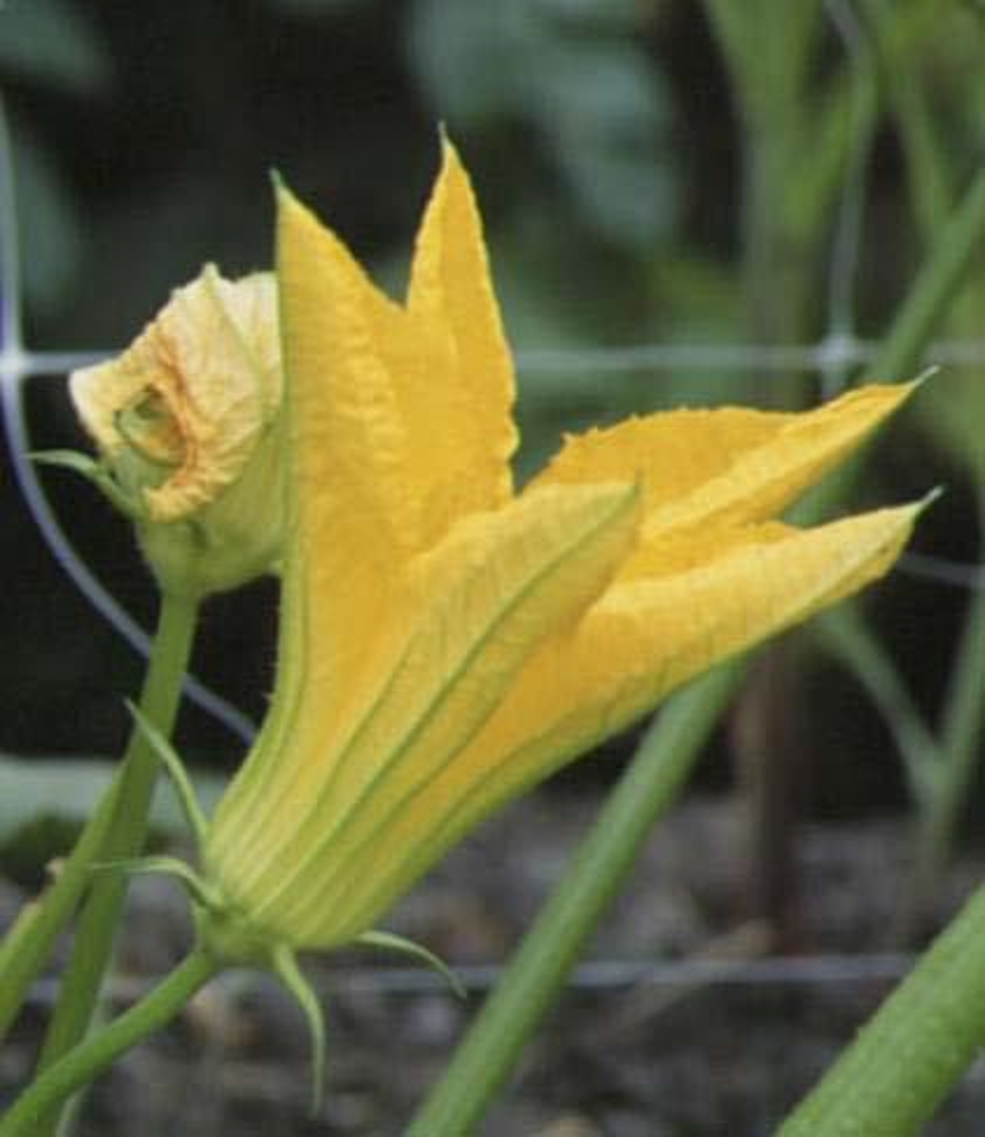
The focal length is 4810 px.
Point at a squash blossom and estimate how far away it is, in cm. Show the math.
Position in the image: (484, 580)
Endpoints: (211, 923), (862, 391)
Apparent size = √((862 - 211)² + (923 - 391)²) = 841 px
Physical size ≈ 13.6 cm
Depth = focal length × physical size / apparent size = 4810 × 13.6 / 841 = 77.8 cm
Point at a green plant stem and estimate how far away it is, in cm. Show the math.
Position in the image: (120, 836)
Endpoints: (40, 1135), (185, 598)
Apparent size = √((185 - 40)² + (1135 - 598)²) = 556 px
Physical size ≈ 9.8 cm
Depth = focal length × physical size / apparent size = 4810 × 9.8 / 556 = 84.8 cm
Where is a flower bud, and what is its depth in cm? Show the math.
Position in the image: (197, 433)
Endpoints: (197, 278), (197, 594)
Apparent size = 594 - 278 = 316 px
Physical size ≈ 5.4 cm
Depth = focal length × physical size / apparent size = 4810 × 5.4 / 316 = 82.2 cm
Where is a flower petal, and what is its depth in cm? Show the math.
Position in the image: (631, 671)
Endpoints: (351, 900), (916, 507)
Apparent size = √((916 - 351)² + (900 - 507)²) = 688 px
Physical size ≈ 10.9 cm
Depth = focal length × physical size / apparent size = 4810 × 10.9 / 688 = 76.2 cm
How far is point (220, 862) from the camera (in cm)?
79.6
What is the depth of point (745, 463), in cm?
78.9
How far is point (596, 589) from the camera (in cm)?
74.4
